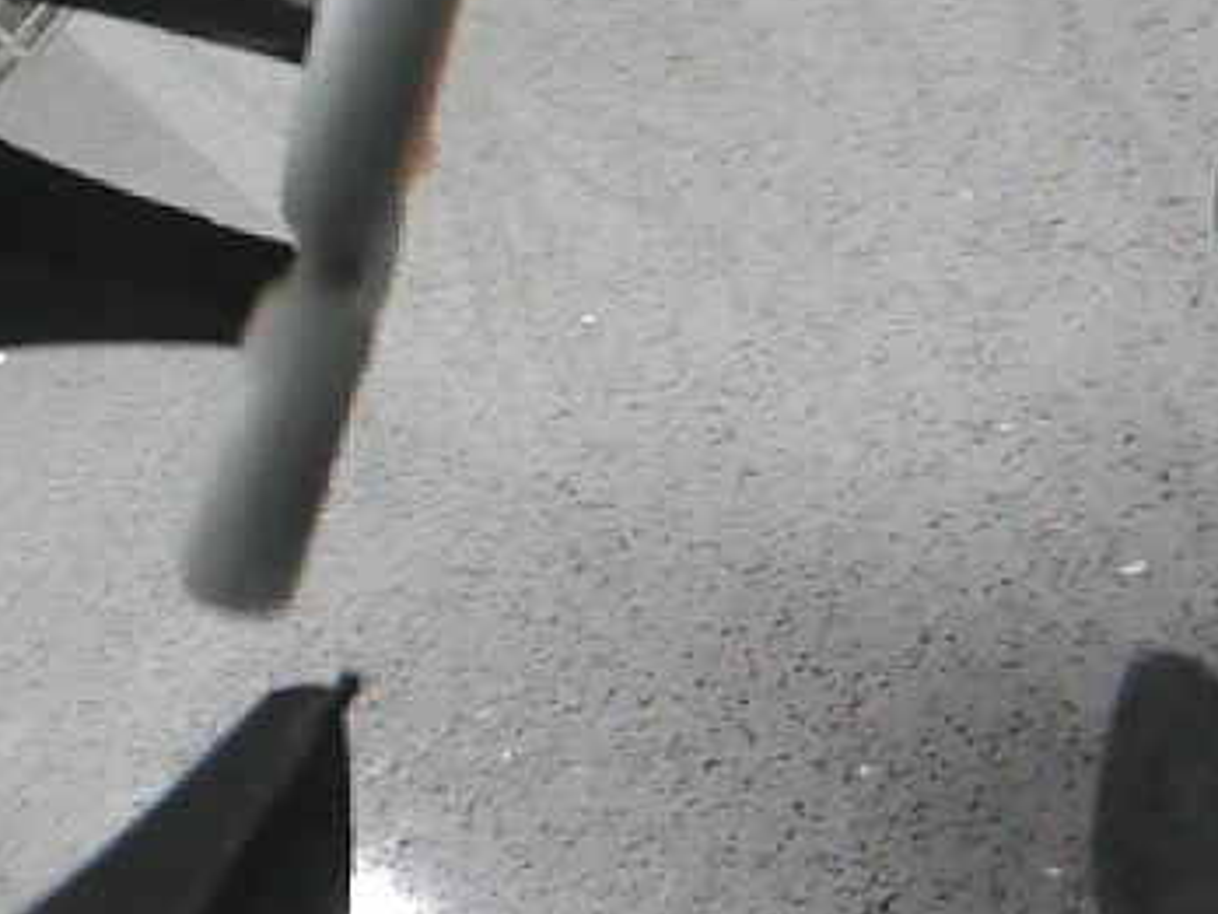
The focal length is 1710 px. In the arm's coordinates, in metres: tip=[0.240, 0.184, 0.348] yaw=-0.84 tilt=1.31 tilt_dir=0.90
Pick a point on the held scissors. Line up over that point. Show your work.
Held scissors: pixel (334, 229)
Spot straight below the gripper: below the picture
Error right in the picture ≈ -0.028 m
Error up in the picture ≈ 0.061 m
Picture right, in the arm's axes = (cos(yaw), sin(yaw)) = (cos(-0.84), sin(-0.84)) = (0.667, -0.745)
Picture up, in the arm's axes = (-sin(yaw), cos(yaw)) = (0.745, 0.667)
Move = error right · picture right + error up · picture up = -0.028 · (0.667, -0.745) + 0.061 · (0.745, 0.667) = (0.027, 0.062) m
Goal = tip + move = (0.240, 0.184) + (0.027, 0.062) = (0.267, 0.246) m
Length of the move = √(0.027² + 0.062²) = 0.068 m
Lined up to begin with (within 0.02 m)? 0.068 ≥ 0.02, so no
